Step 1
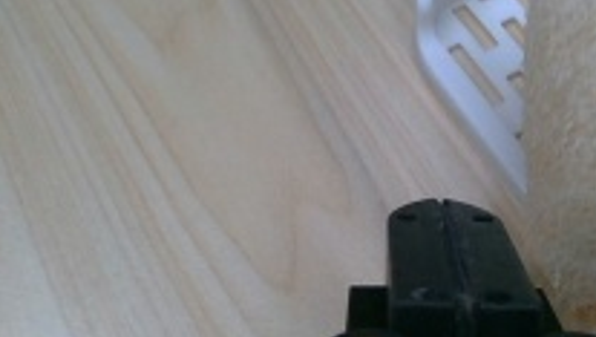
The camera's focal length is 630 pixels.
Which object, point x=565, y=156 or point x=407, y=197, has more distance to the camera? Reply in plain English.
It would be point x=407, y=197.
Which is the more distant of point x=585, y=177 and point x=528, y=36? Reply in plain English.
Farther: point x=528, y=36
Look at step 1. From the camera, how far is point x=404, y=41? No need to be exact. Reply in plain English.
18 cm or so.
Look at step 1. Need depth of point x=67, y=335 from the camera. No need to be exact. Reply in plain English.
Approximately 15 cm.
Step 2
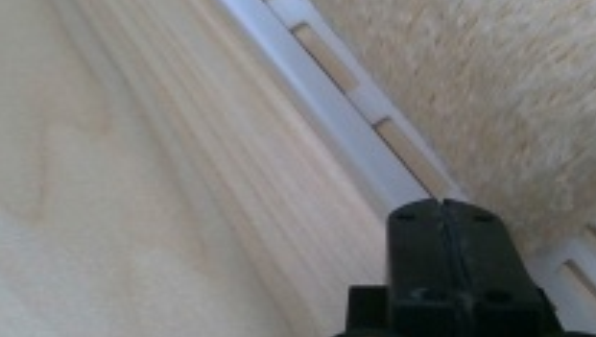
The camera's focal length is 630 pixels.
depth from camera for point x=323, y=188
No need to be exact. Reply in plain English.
Close to 13 cm.
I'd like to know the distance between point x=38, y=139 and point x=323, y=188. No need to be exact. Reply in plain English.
Looks like 6 cm.
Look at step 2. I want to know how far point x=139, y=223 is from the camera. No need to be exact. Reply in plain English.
Roughly 13 cm.
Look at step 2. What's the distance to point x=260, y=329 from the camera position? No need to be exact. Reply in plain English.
Depth: 12 cm.
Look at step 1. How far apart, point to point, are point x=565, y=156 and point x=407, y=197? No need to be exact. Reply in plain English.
I'd say 5 cm.
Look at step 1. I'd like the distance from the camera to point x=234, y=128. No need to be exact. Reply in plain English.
It's about 17 cm away.
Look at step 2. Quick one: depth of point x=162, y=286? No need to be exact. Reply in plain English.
Approximately 13 cm.
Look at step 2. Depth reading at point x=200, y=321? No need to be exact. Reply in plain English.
Roughly 12 cm from the viewpoint.
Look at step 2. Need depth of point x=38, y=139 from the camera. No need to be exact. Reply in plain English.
14 cm from the camera.
